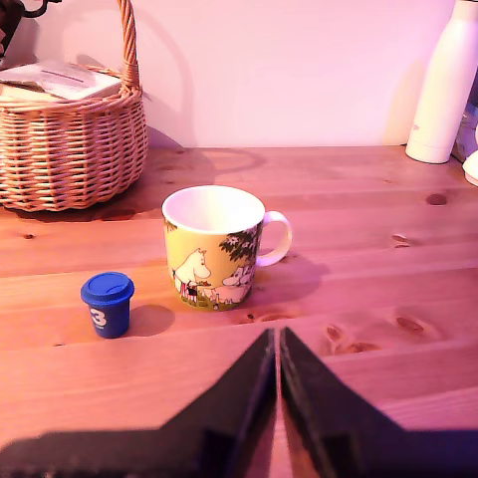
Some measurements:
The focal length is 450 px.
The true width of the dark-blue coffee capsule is 2.8 centimeters.
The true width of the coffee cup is 10.9 centimeters.
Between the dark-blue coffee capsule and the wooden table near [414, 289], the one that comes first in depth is the dark-blue coffee capsule.
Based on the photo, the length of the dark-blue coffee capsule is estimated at 4.9 centimeters.
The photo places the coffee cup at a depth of 33.5 centimeters.
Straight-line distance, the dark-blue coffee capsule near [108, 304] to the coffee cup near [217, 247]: 8.6 centimeters.
